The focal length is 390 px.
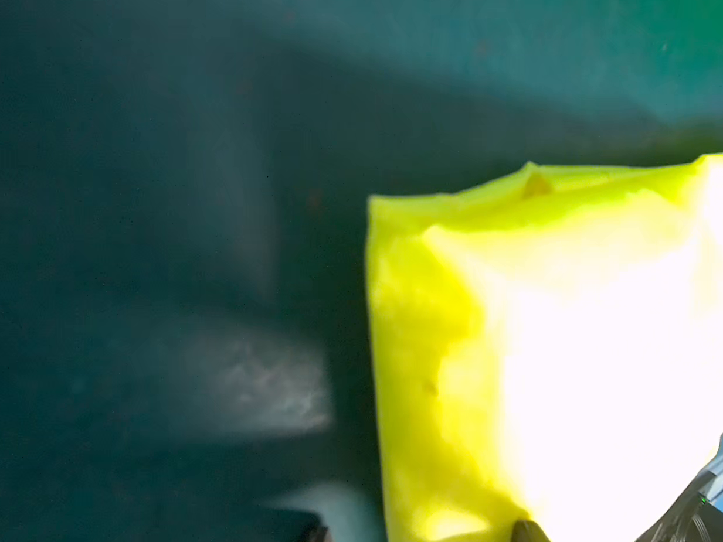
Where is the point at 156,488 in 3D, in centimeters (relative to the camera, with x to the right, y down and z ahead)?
(-3.3, 3.4, 7.1)

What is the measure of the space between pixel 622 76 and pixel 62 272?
0.341 feet

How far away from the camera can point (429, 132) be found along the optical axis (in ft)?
0.212

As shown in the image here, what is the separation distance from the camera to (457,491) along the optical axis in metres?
0.083

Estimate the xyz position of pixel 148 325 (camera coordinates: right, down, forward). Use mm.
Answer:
(-29, 7, 61)

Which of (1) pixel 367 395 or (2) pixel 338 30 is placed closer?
(2) pixel 338 30

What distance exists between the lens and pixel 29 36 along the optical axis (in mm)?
45

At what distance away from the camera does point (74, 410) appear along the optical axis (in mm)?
61

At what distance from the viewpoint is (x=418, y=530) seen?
86 millimetres

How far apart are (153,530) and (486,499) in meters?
0.064

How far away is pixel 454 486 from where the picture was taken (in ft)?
0.270

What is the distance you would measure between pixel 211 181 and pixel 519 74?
5.3cm

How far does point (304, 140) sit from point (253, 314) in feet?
0.088

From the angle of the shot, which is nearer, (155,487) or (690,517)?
(155,487)

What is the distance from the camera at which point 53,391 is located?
2.31 inches

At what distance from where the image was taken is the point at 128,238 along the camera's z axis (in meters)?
0.055

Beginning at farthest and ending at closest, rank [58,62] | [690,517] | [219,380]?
[690,517], [219,380], [58,62]

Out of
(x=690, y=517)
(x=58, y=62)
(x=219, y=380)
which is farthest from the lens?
(x=690, y=517)

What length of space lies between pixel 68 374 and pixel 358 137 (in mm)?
50

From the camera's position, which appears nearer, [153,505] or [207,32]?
[207,32]

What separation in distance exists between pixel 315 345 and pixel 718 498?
31.29 inches

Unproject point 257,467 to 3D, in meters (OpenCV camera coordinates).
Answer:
(-0.019, 0.035, 0.079)

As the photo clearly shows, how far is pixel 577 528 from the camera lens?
107 mm
